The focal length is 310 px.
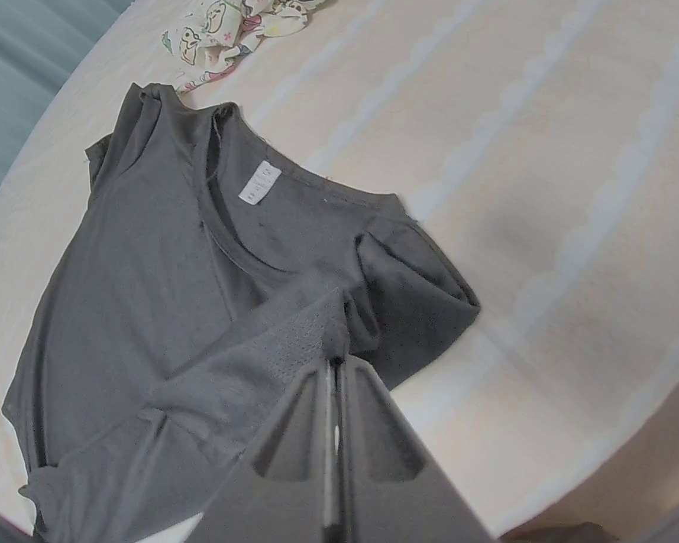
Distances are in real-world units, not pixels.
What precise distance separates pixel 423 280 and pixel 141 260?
0.785ft

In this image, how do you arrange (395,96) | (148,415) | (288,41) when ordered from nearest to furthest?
(395,96) → (148,415) → (288,41)

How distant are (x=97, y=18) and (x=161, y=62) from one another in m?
1.173

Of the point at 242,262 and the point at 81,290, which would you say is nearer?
the point at 242,262

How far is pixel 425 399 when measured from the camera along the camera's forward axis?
0.142 metres

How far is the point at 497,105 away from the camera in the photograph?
0.150 meters

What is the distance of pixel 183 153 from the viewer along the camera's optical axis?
217 millimetres

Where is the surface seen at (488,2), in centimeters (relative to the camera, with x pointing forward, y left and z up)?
(16.0, -11.8, 19.5)

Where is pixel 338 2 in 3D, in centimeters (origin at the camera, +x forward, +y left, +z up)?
(22.2, -0.1, 25.4)

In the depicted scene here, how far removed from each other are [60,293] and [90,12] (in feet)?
4.584

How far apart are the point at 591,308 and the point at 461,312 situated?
63mm

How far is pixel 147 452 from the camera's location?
194 millimetres

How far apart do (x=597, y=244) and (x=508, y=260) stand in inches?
1.75

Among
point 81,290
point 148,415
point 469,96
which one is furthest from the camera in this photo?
point 81,290

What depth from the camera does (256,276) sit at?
0.188 m

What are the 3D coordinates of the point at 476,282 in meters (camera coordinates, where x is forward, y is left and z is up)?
(0.143, -0.066, -0.007)

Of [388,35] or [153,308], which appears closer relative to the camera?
[388,35]

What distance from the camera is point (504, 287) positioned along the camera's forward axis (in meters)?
0.137

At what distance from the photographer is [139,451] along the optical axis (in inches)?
7.83

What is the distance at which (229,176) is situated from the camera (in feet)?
0.703

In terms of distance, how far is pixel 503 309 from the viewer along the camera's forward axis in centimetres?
13.5

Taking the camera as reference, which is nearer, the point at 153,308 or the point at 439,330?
the point at 439,330

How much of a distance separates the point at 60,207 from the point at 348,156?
50.0 cm
